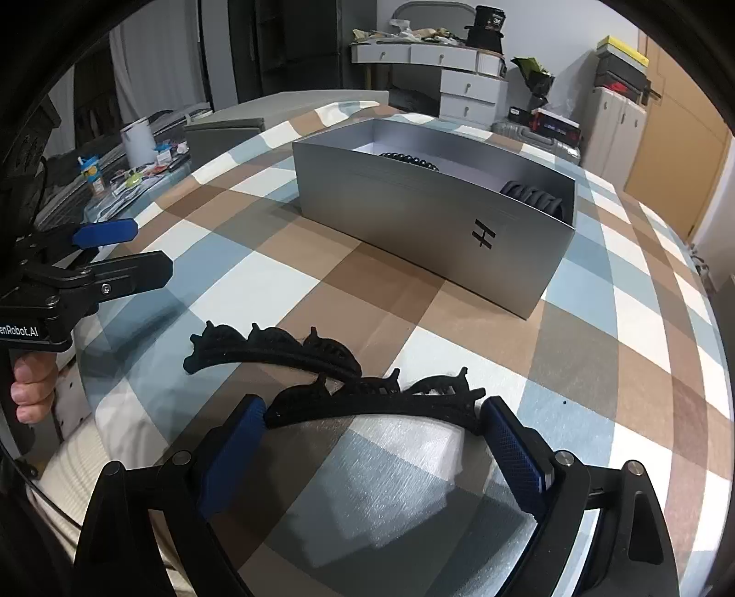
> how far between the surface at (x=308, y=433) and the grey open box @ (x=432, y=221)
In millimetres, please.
~122 mm
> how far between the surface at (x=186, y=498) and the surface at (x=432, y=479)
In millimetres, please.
~88 mm
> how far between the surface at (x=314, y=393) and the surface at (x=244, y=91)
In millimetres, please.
~2998 mm
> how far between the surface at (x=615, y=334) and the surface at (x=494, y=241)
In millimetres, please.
~114 mm
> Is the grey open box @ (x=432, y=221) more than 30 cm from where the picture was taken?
no
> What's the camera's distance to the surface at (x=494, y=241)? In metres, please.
~0.129 m
